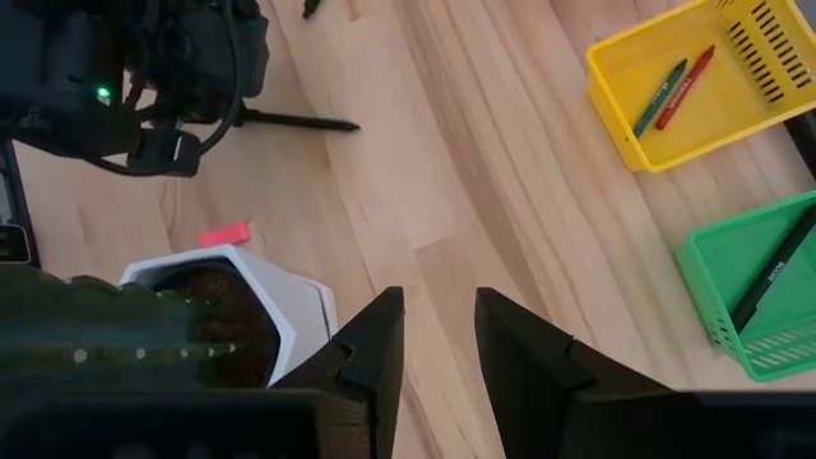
Input: If the photo were rotated 180 degrees, which side would the red crayon near (706,56) end up on, left or right?
a: right b: left
Output: b
Input: Which side of the red crayon near (706,56) would you tap to send it away from the middle of the picture, right or left?
a: right b: left
Output: b
